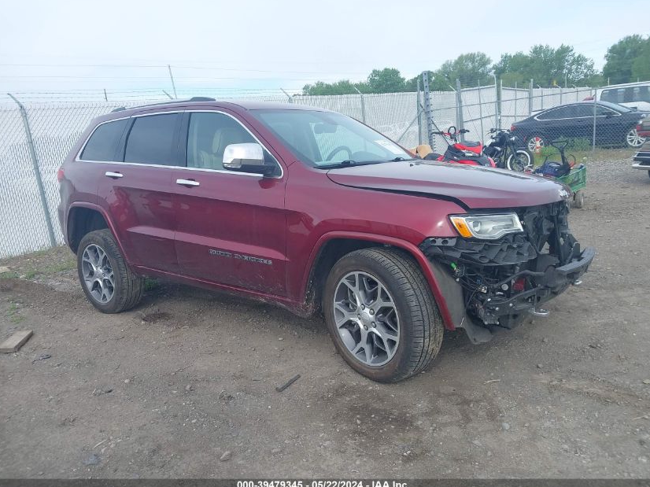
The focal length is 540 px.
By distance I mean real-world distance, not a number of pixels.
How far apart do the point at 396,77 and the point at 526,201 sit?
4796 centimetres

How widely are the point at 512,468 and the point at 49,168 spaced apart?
8260mm

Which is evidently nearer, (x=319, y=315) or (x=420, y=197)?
(x=420, y=197)

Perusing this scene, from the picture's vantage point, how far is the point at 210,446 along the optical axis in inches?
119

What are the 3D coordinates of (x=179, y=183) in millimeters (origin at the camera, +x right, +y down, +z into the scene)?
(-1184, -485, 4395)

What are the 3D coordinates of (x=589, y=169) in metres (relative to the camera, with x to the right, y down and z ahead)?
(6.33, -1.77, 12.95)

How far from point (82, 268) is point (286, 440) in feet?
11.1

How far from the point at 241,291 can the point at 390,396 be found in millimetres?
1500

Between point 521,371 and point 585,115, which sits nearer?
point 521,371

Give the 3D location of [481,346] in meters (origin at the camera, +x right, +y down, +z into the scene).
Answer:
(1.16, 0.77, 4.02)

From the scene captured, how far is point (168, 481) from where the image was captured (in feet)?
9.00

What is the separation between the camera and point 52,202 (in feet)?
28.5

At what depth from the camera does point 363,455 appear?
9.38 ft

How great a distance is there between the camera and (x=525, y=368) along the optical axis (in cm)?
367

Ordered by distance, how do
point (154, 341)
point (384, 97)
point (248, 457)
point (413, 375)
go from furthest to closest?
point (384, 97), point (154, 341), point (413, 375), point (248, 457)

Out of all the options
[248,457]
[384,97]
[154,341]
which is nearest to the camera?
[248,457]

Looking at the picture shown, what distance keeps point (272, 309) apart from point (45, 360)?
1919 mm

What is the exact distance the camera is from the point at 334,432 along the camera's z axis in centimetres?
309

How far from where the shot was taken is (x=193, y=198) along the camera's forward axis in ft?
14.1

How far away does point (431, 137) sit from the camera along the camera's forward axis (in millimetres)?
12678

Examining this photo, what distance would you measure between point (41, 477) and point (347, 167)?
2661mm

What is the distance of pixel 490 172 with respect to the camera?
12.7 feet

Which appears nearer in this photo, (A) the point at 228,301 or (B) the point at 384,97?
(A) the point at 228,301
